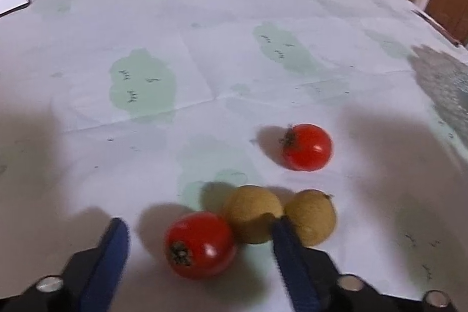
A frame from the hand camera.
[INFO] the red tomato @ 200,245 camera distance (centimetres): 11.1
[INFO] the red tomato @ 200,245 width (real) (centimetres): 2.9
